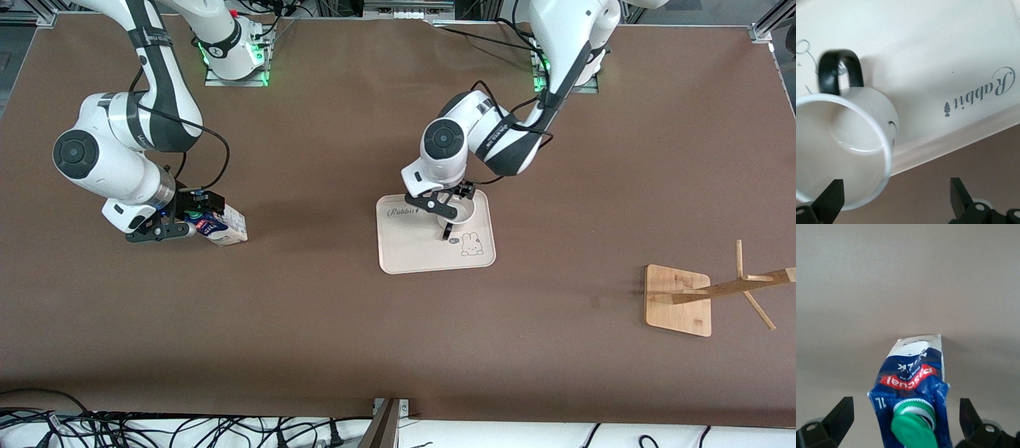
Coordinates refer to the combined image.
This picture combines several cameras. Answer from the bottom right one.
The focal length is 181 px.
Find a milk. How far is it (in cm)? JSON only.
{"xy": [912, 382], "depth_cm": 14.5}
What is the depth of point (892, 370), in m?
0.17
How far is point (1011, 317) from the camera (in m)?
0.29
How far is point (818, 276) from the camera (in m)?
0.30
